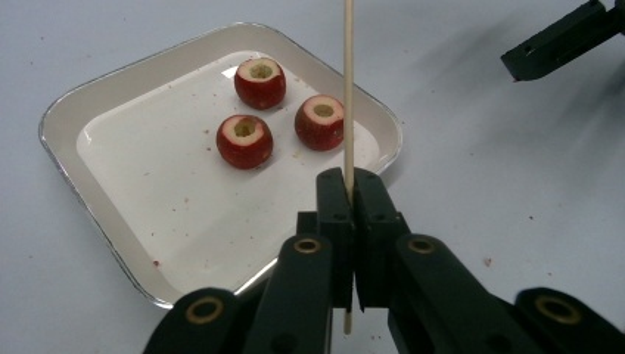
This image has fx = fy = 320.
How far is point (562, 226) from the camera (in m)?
0.17
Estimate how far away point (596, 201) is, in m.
0.18
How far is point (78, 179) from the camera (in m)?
0.15
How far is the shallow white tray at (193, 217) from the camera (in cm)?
17.0
